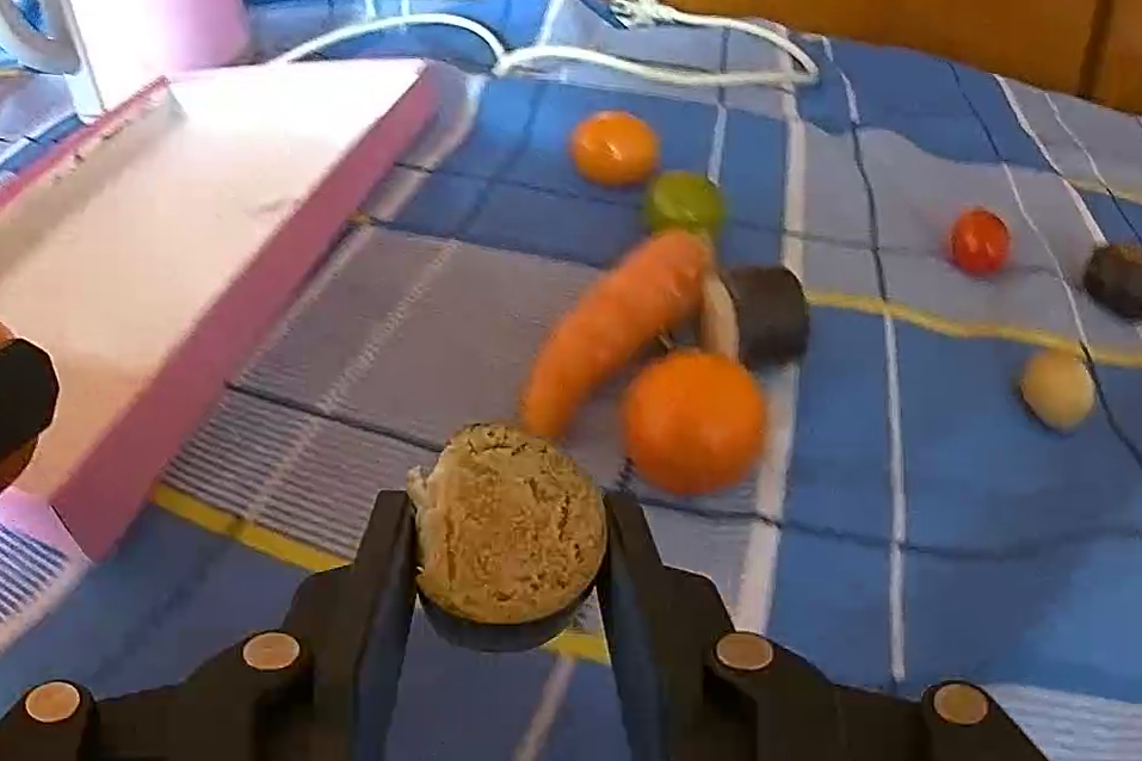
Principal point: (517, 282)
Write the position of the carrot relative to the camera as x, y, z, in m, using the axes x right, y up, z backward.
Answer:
(0.045, 0.005, -0.231)
